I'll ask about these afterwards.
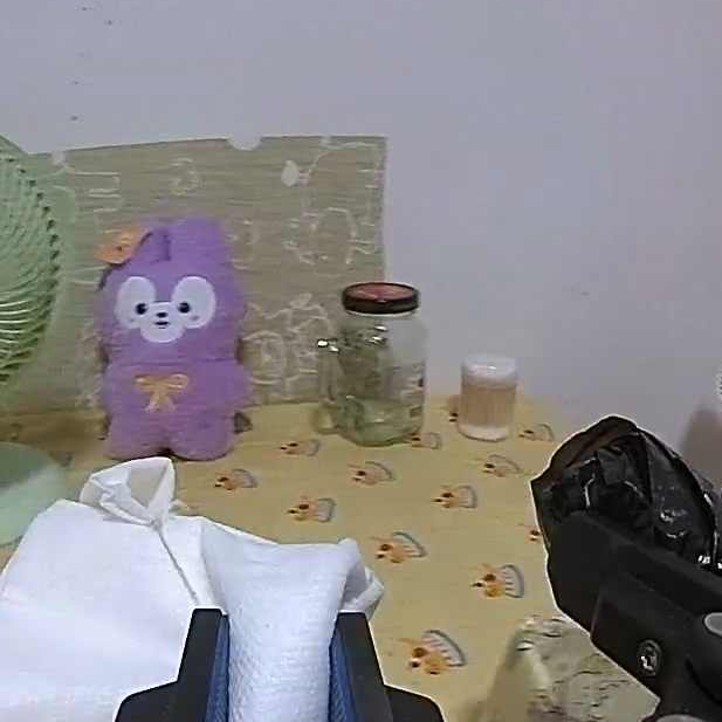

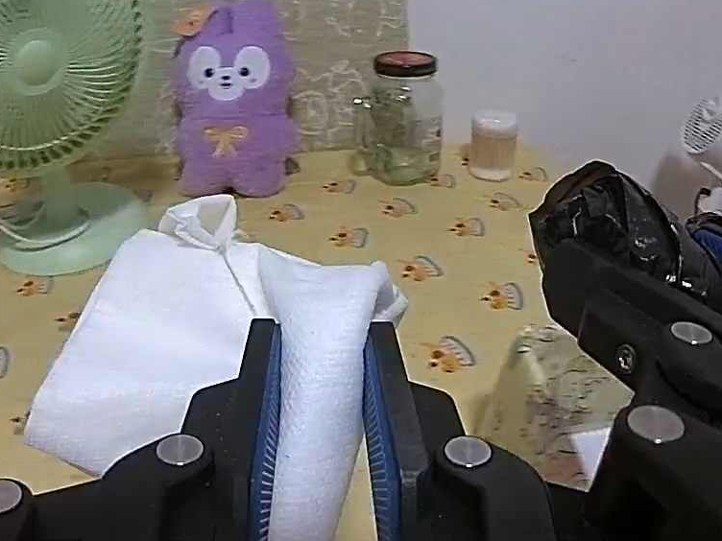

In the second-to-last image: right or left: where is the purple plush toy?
left
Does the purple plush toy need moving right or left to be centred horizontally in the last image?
right
